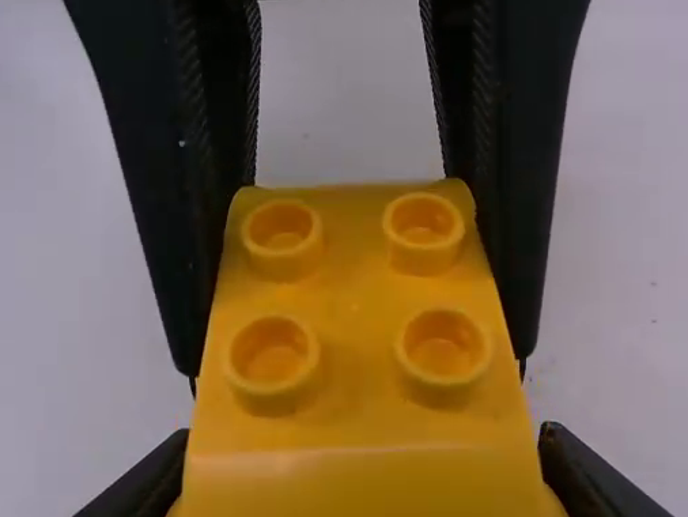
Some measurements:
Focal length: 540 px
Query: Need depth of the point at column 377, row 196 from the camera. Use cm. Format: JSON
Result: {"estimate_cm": 7.7}
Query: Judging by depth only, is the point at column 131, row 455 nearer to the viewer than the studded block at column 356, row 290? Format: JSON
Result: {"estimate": false}
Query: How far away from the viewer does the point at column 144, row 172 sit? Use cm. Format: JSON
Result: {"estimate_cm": 6.1}
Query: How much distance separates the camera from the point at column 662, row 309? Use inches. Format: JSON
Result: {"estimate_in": 5.0}
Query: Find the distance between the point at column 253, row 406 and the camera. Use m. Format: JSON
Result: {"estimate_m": 0.055}
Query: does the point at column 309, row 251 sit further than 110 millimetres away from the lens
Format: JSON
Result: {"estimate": false}
